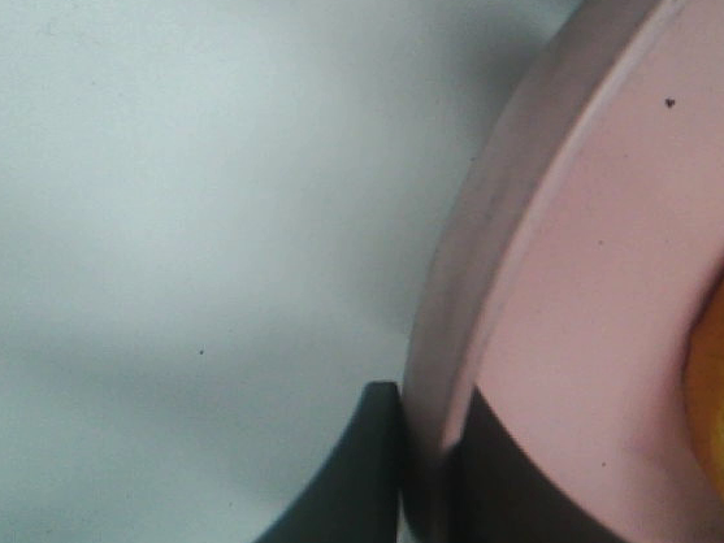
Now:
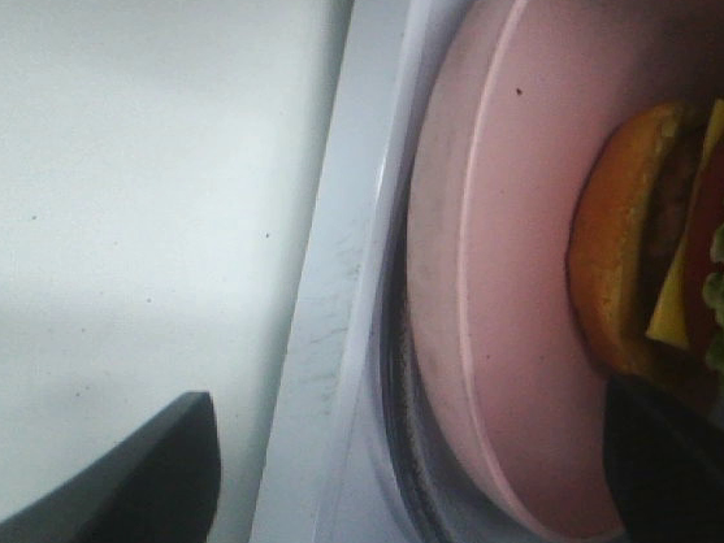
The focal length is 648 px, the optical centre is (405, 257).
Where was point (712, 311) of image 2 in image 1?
out of view
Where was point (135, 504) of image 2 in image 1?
on the gripper
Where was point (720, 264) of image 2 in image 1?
out of view
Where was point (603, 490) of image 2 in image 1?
on the gripper
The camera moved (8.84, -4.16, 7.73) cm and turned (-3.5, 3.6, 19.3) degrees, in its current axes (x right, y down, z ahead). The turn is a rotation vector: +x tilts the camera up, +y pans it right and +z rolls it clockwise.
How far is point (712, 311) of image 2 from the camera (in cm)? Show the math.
In image 1: out of view, so can't triangulate
Estimated depth ≈ 19.3 cm
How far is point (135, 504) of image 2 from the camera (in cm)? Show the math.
In image 1: it moves with the camera, so can't triangulate
Estimated depth ≈ 8.9 cm
